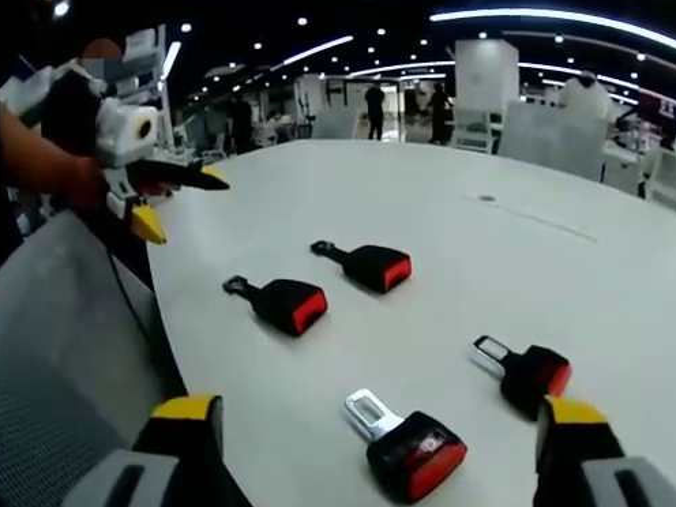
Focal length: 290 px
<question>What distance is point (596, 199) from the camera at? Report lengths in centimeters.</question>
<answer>55.0 centimeters</answer>
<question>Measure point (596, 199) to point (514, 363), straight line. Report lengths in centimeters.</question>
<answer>72.8 centimeters</answer>
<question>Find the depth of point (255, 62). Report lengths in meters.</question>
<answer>5.147 meters</answer>
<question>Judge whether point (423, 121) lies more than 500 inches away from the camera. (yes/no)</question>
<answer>no</answer>
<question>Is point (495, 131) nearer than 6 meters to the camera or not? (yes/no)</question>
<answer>yes</answer>
